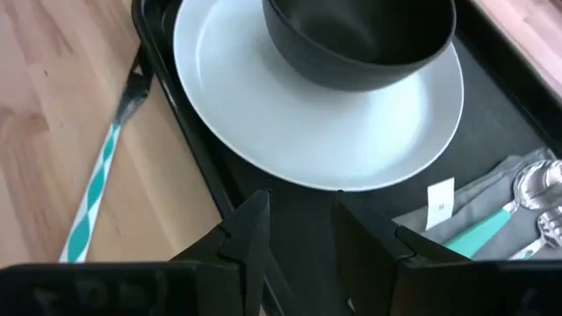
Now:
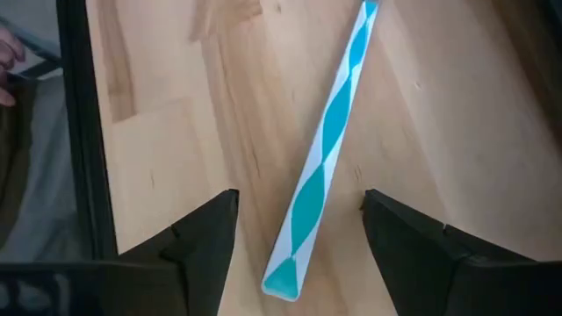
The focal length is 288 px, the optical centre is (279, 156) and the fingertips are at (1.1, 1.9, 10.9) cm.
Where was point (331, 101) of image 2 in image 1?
[93, 178]
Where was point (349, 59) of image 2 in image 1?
[103, 156]
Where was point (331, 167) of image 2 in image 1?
[94, 214]
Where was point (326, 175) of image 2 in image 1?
[90, 219]
